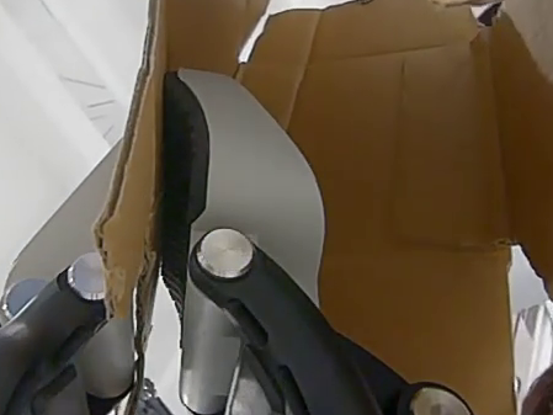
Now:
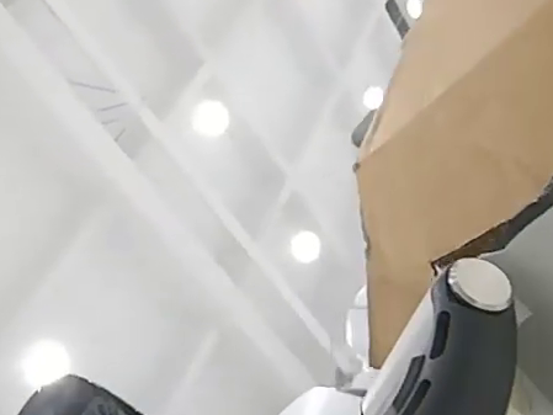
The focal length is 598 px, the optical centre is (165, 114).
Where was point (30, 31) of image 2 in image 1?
[21, 23]
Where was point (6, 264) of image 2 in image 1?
out of view
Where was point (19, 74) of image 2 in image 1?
[9, 65]
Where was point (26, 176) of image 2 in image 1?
[13, 167]
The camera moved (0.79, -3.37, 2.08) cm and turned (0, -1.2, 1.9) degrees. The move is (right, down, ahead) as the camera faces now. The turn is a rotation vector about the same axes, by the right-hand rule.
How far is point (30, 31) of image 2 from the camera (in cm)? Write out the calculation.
Match in image 1: (21, 23)
Lens distortion: small
Corrected for the turn = (21, 23) rotated by (0, 1.2, -1.9) degrees = (31, 28)
Parallax in y = 28 - 31 = -3 px, too small to triangulate
Depth ≈ 475.0 cm
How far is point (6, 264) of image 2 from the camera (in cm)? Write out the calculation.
Match in image 1: out of view, so can't triangulate
Depth ≈ 444.3 cm
